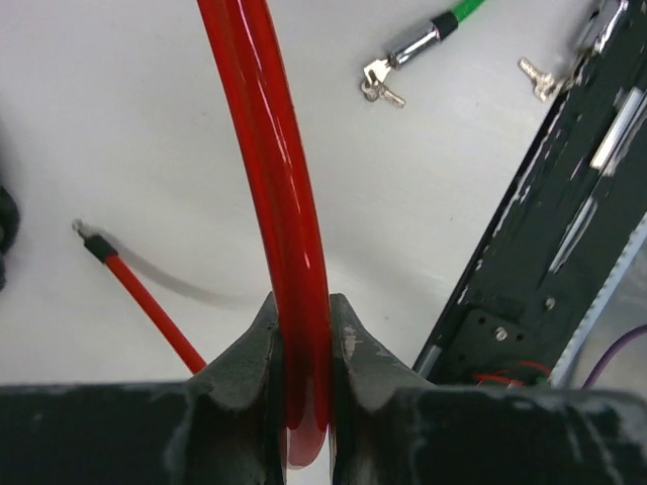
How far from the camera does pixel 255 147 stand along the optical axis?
0.081 meters

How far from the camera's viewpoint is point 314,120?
14.78 inches

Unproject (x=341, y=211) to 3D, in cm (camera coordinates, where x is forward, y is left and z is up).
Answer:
(39.1, -1.5, 2.7)

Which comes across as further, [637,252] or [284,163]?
[637,252]

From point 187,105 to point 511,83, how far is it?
27.6cm

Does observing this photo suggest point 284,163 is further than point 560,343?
No

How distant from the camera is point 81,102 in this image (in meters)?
0.370

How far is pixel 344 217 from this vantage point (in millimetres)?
392

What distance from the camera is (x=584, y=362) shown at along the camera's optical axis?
41.8 centimetres

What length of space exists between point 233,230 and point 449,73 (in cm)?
23.1

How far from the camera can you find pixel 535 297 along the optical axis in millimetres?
404

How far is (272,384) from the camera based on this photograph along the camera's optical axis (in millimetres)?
80

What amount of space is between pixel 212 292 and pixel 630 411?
39.2cm

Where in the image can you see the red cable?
[285,202]

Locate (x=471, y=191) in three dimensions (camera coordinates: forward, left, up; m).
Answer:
(0.389, -0.131, 0.045)

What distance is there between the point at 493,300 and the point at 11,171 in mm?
451

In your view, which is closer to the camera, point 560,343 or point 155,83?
point 155,83

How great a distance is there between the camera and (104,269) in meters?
0.398
